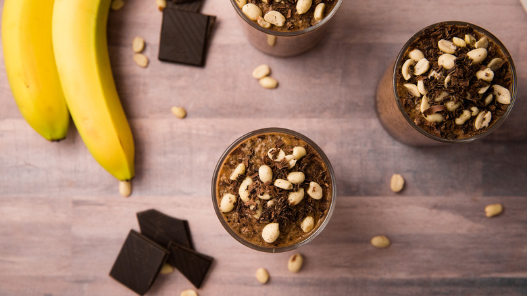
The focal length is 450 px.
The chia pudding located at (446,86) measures 3 in across.
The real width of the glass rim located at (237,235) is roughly 3 in.
